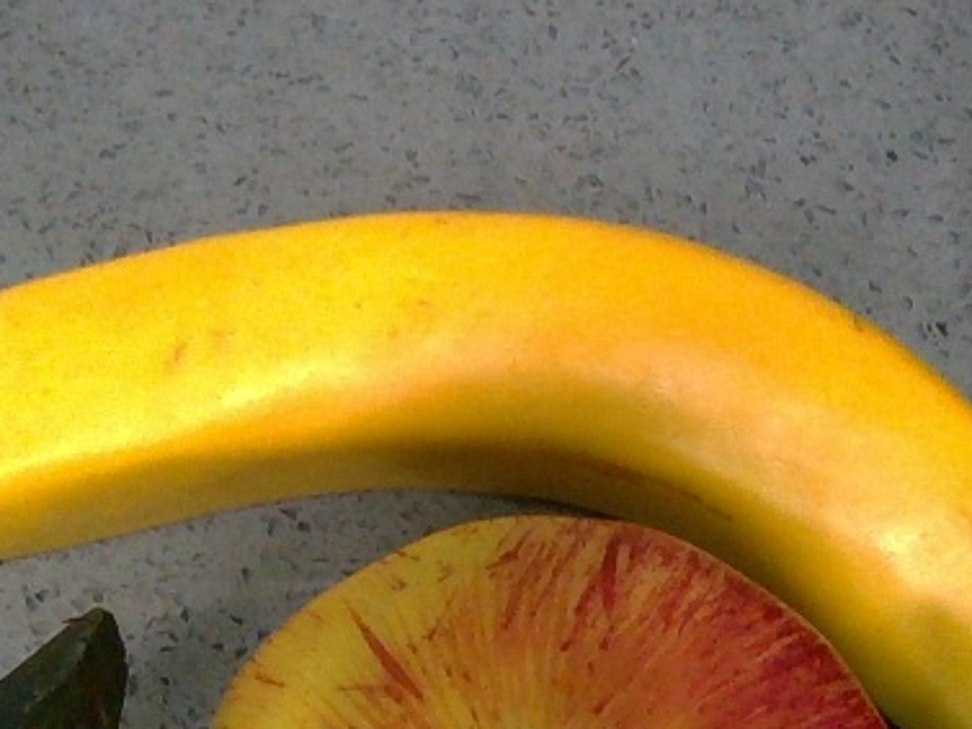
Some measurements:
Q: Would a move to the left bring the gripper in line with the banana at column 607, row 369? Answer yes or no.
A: No
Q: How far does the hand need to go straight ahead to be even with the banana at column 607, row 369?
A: Approx. 1.4 in.
